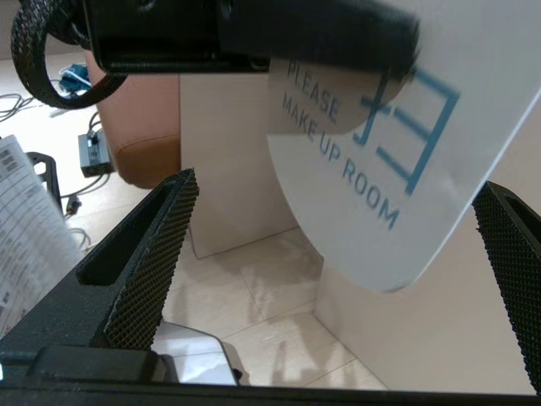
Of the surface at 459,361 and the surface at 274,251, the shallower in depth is the surface at 459,361.
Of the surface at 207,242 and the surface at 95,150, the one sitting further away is the surface at 95,150.
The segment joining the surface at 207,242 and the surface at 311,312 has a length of 36.6 cm.
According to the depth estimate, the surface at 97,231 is 120.9 cm from the camera.
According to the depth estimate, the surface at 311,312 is 96.9 cm from the camera.
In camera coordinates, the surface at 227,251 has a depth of 114.0 cm.
